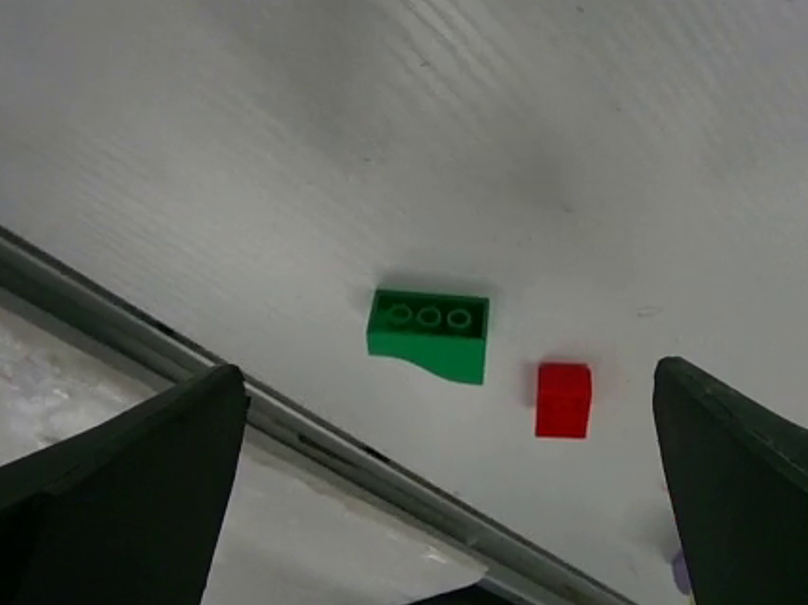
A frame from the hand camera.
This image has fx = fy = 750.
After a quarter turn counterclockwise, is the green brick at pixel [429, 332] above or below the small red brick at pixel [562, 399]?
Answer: Below.
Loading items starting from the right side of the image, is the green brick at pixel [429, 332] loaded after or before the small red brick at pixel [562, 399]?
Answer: After.
